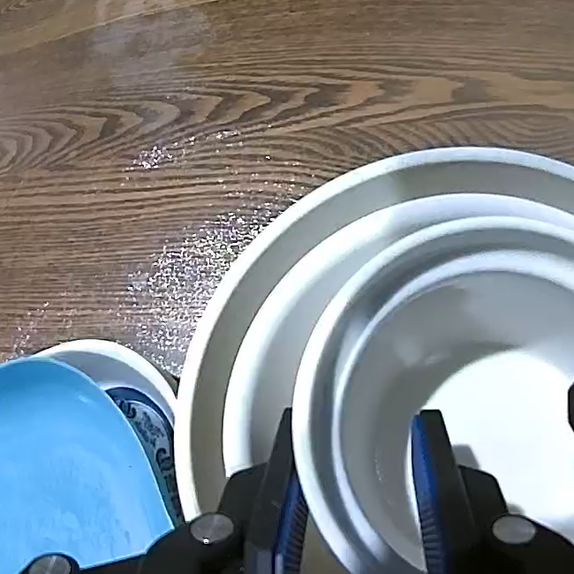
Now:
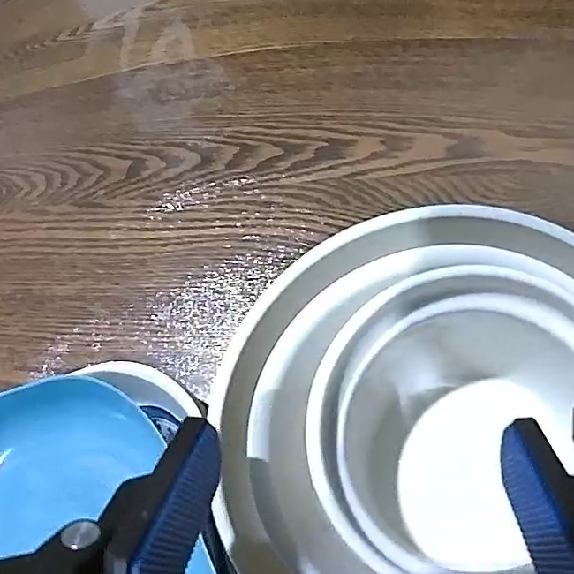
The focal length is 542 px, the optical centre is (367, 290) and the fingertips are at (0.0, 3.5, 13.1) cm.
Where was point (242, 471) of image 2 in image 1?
[219, 464]
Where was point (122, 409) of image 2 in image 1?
[87, 392]
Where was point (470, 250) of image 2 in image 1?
[488, 200]
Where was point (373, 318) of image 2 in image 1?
[373, 281]
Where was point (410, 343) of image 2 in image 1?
[420, 310]
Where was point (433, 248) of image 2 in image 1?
[443, 198]
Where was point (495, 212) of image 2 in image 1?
[513, 156]
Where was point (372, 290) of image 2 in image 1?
[369, 249]
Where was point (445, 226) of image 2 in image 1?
[457, 173]
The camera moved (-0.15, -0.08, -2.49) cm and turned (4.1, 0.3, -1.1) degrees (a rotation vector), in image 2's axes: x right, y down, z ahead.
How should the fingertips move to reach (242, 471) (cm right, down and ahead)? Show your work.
Match in image 1: (219, 464)
Lens distortion: significant, but it mostly cancels in the depth
With the camera's turn undone = (219, 464) rotated by (-4.1, -0.3, 1.1) degrees = (208, 505)
Disparity in x = 208 - 242 = -34 px
Pixels from centre = 208 - 367 = -159 px
Depth = (focal length * move right - pixels from centre * move ahead) / disparity = (542 * (-0.15) - (-159) * (-2.49)) / (-34) = (-81.3 - 395.91) / (-34) = -477.21 / (-34) = 14.0 cm
Right of the camera ≈ -3.4 cm
Down from the camera ≈ 5.0 cm
Offset = (right, down, depth) - fingertips = (-3.4, 5.0, 14.0) - (0.0, 3.5, 13.1) = (-3.4, 1.5, 0.9) cm
Would the fingertips close on that exact spot? maybe
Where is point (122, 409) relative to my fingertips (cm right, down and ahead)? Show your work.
Match in image 1: (87, 392)
Lens distortion: too large to triangulate
Depth by eye ≈ 16.7 cm
Right of the camera ≈ -8.3 cm
Down from the camera ≈ 4.0 cm
Offset = (right, down, depth) - fingertips = (-8.3, 4.0, 16.7) - (0.0, 3.5, 13.1) = (-8.3, 0.5, 3.6) cm
Would the fingertips close on that exact spot? no
